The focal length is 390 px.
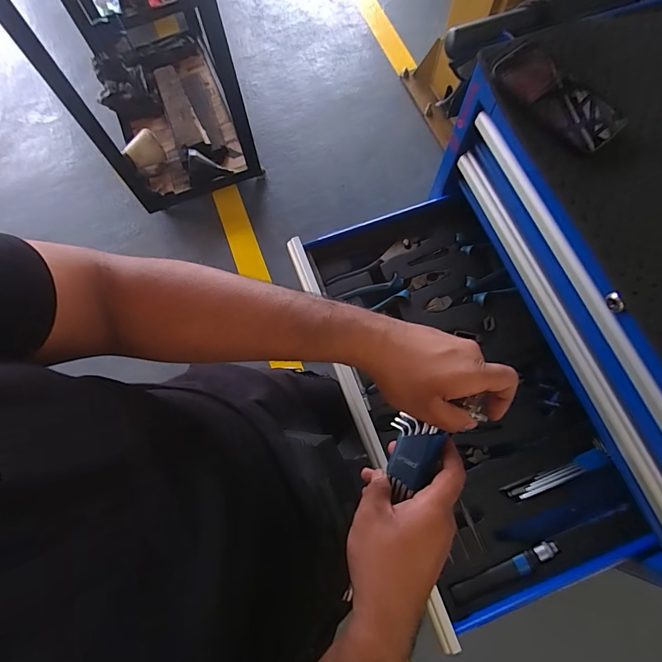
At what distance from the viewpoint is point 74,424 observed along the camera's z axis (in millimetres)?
221

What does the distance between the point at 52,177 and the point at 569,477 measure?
2.14 meters

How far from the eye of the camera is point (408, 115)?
1.76 meters

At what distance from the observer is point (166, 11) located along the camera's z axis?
6.181 ft

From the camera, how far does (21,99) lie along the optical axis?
1771mm

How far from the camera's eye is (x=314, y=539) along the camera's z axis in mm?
390

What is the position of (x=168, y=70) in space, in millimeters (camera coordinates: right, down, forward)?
(-673, -1078, 1615)

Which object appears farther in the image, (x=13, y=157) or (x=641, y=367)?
(x=13, y=157)

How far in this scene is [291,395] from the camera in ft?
2.02

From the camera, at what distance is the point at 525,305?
636 millimetres

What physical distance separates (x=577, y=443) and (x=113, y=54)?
2.07 m

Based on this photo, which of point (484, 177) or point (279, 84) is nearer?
point (484, 177)

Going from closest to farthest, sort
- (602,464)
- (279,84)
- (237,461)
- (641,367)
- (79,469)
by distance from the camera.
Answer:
(79,469) < (237,461) < (641,367) < (602,464) < (279,84)

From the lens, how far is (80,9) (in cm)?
151.4

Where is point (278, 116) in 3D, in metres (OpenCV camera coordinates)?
(-0.231, -0.949, 1.722)

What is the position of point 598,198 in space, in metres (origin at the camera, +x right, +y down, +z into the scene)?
(0.292, -0.145, 0.425)

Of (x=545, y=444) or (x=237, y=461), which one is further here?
(x=545, y=444)

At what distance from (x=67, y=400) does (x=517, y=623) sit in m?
1.90

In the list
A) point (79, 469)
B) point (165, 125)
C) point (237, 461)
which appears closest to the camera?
point (79, 469)

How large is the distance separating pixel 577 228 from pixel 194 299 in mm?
402

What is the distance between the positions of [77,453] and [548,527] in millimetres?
595

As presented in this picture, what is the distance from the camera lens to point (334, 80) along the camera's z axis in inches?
72.87

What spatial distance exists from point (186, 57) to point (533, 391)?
195.8 centimetres
